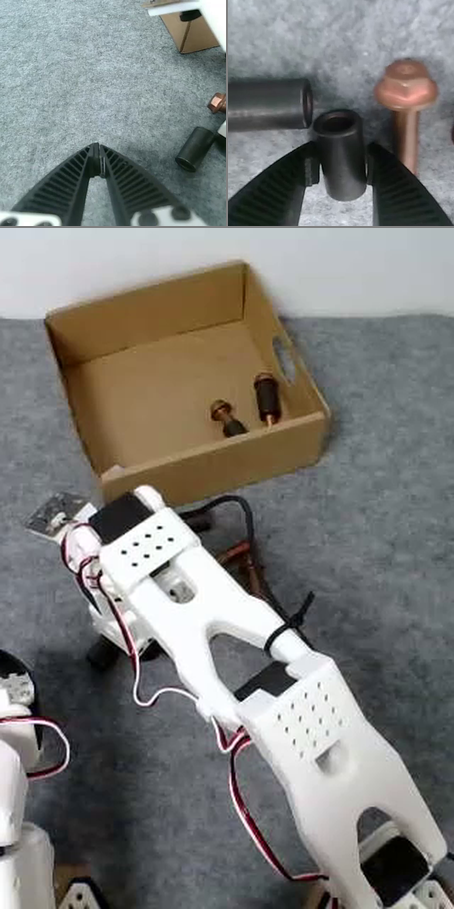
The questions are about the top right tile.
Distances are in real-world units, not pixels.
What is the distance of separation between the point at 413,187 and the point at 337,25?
0.196 feet

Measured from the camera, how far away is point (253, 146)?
0.402 ft

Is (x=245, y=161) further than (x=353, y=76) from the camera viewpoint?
Yes

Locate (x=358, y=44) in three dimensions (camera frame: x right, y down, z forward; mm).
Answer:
(6, -24, 96)

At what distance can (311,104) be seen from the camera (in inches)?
4.00

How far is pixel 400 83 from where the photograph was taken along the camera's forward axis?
0.088 meters

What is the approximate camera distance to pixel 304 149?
11.2 cm

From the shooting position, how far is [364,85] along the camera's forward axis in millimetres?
104

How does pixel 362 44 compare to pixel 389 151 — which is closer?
pixel 362 44

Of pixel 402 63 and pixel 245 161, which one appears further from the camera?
pixel 245 161

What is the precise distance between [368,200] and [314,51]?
0.262 ft

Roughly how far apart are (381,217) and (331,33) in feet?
0.201

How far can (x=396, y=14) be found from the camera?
0.295 feet

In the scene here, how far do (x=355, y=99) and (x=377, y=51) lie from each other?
0.021 m

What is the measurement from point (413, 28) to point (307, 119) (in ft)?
0.155

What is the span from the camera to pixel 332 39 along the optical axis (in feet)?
0.312

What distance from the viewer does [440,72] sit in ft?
0.330

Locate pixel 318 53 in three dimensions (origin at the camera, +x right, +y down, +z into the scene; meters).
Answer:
(-0.008, -0.021, 0.098)

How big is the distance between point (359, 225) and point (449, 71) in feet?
0.307

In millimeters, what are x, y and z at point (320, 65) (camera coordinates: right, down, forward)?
(-7, -17, 101)

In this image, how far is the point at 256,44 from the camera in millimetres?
97
